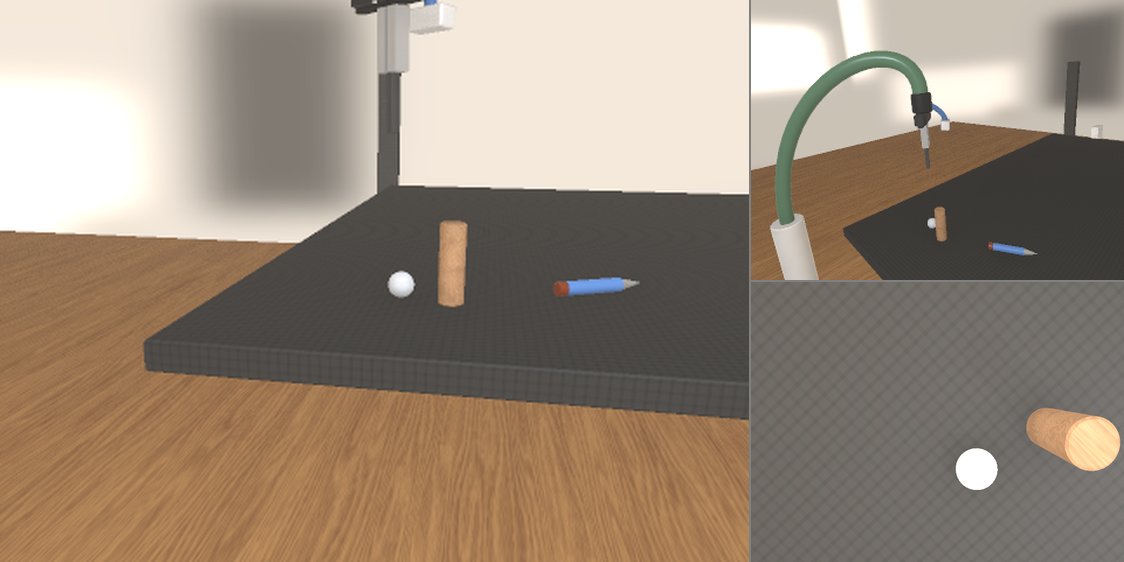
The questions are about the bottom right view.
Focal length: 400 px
The distance from the camera to the cylinder located at [1075, 437] comes out to 8 inches.
The distance from the camera to the ball located at [976, 469] comes out to 10 inches.
The distance from the camera to the spot at pixel [812, 353] comes out to 11 inches.
The distance from the camera to the spot at pixel [988, 380] comes out to 11 inches.
The distance from the camera to the spot at pixel [1052, 305] comes out to 11 inches.
The distance from the camera to the spot at pixel [860, 522] comes out to 11 inches.
The camera sees the spot at pixel [897, 446] at a depth of 11 inches.
